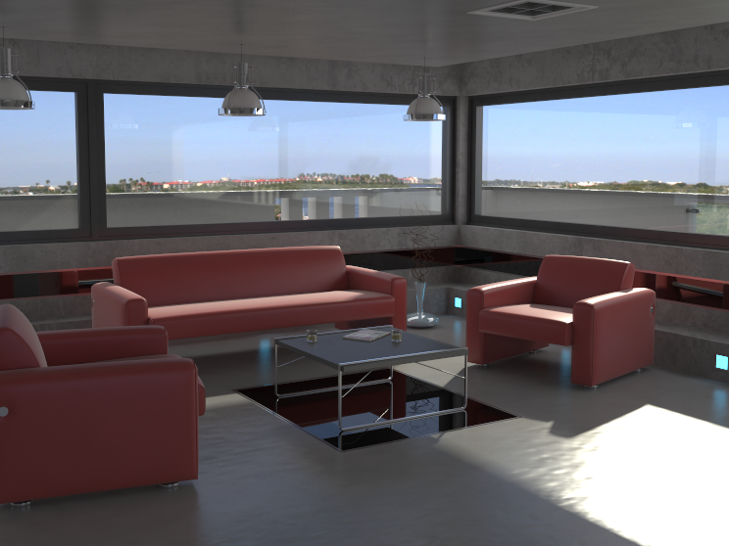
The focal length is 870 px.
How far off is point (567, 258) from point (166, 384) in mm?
4223

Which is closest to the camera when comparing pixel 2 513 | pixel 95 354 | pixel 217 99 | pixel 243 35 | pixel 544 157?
pixel 2 513

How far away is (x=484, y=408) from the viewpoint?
6095mm

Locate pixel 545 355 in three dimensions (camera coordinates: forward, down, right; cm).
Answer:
(774, 73, 159)

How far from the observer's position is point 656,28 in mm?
6140

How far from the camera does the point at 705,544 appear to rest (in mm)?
3979

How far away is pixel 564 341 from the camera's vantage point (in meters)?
6.57

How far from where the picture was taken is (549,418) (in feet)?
19.3

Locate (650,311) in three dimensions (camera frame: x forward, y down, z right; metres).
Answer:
(7.11, 0.31, 2.30)

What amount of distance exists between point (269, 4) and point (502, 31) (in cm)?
193

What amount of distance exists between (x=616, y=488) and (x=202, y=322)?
11.4 feet

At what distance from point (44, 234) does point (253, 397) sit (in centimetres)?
287

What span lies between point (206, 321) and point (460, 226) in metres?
4.20

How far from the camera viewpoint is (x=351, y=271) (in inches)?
331

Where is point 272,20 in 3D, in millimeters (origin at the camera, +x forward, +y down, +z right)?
(5676, -1675, -606)

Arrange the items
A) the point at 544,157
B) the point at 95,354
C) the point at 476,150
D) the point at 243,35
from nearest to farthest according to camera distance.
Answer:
the point at 95,354, the point at 243,35, the point at 544,157, the point at 476,150

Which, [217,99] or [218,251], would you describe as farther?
[217,99]

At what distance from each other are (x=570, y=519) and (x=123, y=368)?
7.60 ft

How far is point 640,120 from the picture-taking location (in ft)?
26.5

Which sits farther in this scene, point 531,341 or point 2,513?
point 531,341

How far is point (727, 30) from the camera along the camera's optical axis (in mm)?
7042

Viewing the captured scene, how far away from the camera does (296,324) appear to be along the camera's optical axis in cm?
725

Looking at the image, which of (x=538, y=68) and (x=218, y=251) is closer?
(x=218, y=251)
